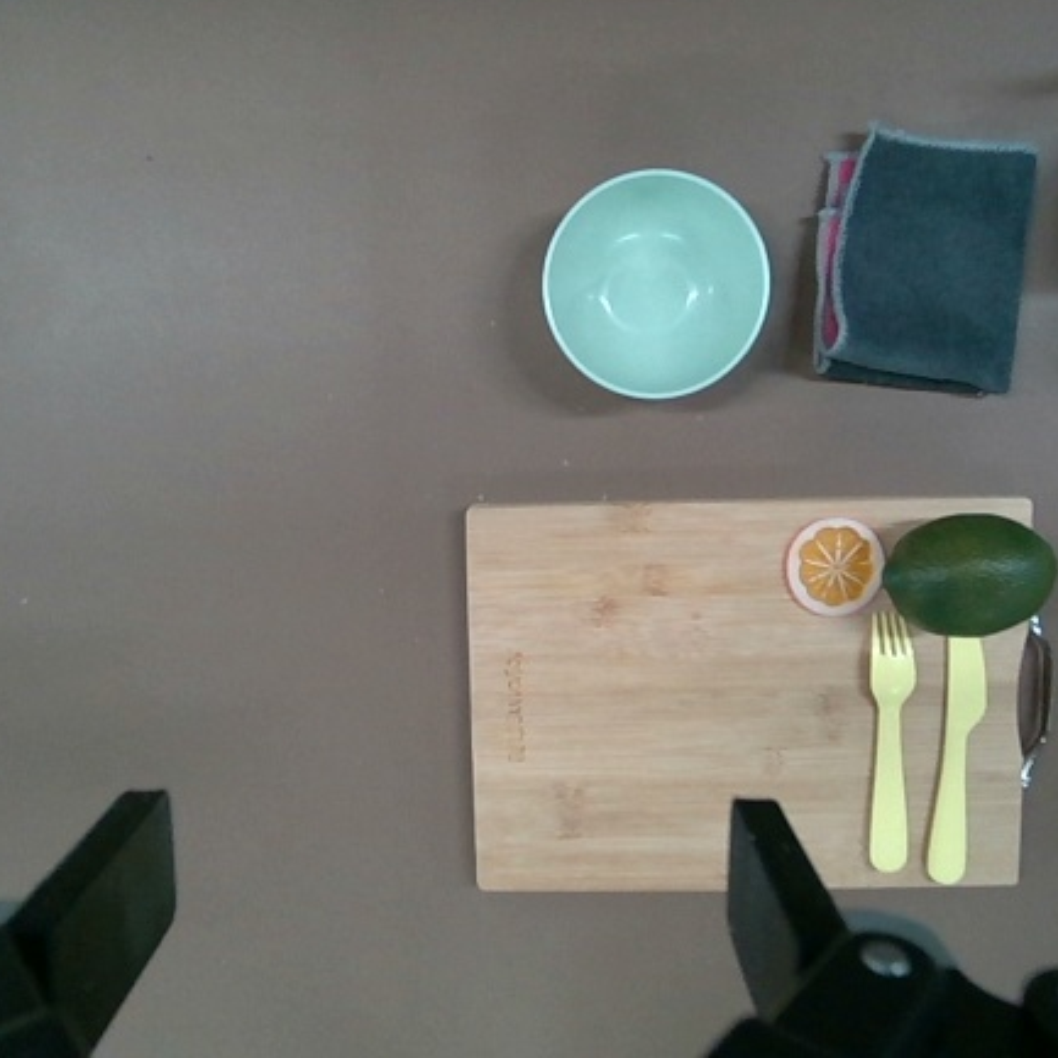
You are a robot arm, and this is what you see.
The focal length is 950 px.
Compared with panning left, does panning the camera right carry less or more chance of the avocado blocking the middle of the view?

more

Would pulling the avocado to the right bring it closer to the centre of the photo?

no

